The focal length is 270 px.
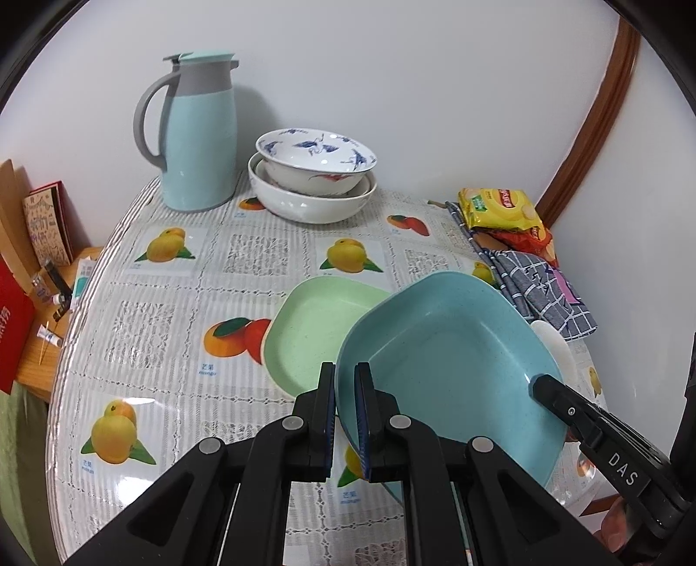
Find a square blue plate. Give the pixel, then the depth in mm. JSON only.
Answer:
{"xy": [453, 362], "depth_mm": 147}

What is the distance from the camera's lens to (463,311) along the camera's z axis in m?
0.163

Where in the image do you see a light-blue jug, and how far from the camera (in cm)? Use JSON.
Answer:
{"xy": [200, 135], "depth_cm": 26.1}

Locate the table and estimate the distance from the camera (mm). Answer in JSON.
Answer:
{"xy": [174, 305], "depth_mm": 249}

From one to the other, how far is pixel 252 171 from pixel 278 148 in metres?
0.081

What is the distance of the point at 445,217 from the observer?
0.516 meters

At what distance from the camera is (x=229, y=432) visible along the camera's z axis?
0.196 metres

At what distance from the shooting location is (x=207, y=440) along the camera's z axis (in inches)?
2.47

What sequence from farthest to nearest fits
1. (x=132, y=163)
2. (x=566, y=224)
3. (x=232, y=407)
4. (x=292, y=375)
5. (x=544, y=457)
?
(x=566, y=224) → (x=132, y=163) → (x=292, y=375) → (x=232, y=407) → (x=544, y=457)

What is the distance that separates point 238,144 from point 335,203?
25.4cm

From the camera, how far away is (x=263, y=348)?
0.221 meters

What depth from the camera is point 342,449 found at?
212 mm

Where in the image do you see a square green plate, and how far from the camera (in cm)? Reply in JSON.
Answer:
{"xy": [313, 325], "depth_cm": 27.0}

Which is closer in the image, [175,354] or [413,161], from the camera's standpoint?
[175,354]

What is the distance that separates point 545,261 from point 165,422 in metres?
0.714

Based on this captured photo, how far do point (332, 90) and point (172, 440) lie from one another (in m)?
0.531

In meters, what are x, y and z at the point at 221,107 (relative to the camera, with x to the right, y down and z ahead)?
(-0.159, -0.255, 0.253)

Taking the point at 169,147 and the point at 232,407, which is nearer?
the point at 232,407

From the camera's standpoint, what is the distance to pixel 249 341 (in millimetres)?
252

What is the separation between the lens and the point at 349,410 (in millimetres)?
113

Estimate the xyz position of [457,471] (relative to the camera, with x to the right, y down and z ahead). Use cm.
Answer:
(3.3, 4.8, 6.1)
